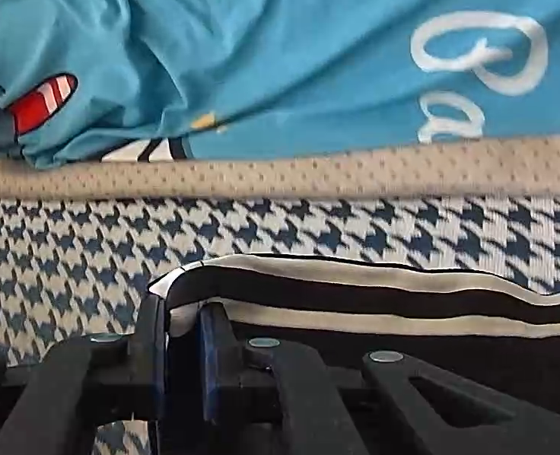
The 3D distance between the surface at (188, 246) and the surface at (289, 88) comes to 109 mm.
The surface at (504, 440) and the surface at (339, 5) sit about 269 mm from each other.
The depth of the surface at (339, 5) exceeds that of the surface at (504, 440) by 225 mm.
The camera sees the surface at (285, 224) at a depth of 320 mm.
